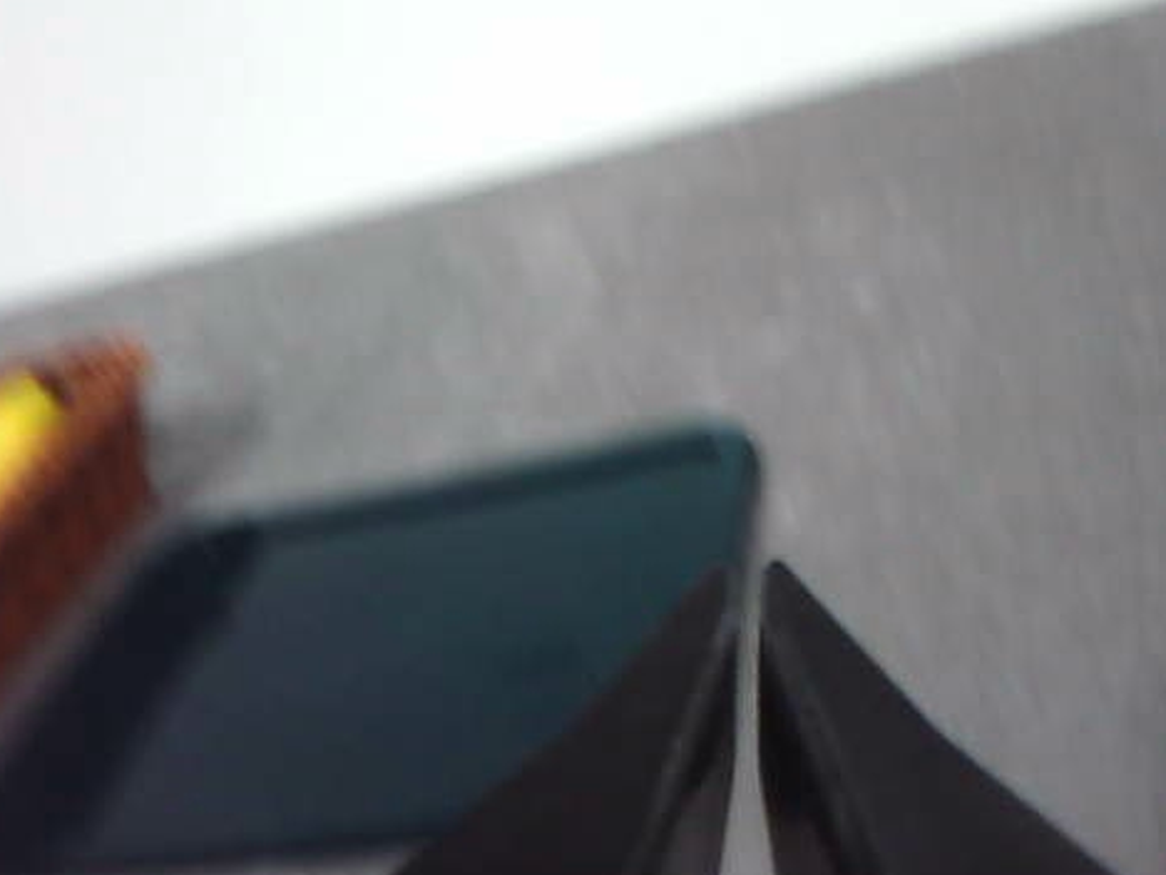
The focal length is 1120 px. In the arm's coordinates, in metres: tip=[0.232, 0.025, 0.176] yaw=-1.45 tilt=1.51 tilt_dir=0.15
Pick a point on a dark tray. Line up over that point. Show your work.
Dark tray: at (349, 669)
Spot straight below the gripper: below the image
Offset right in the image ≈ -0.187 m
Offset up in the image ≈ 0.194 m
Image right, in the arm's axes = (cos(yaw), sin(yaw)) = (cos(-1.45), sin(-1.45)) = (0.121, -0.993)
Image up, in the arm's axes = (-sin(yaw), cos(yaw)) = (0.993, 0.121)
Move = offset right × image right + offset up × image up = -0.187 × (0.121, -0.993) + 0.194 × (0.993, 0.121) = (0.170, 0.209) m
Target = tip + move = (0.232, 0.025) + (0.170, 0.209) = (0.402, 0.234) m
Length of the move = √(0.170² + 0.209²) = 0.269 m
Already lined up (within 0.02 m)? 0.269 ≥ 0.02, so no
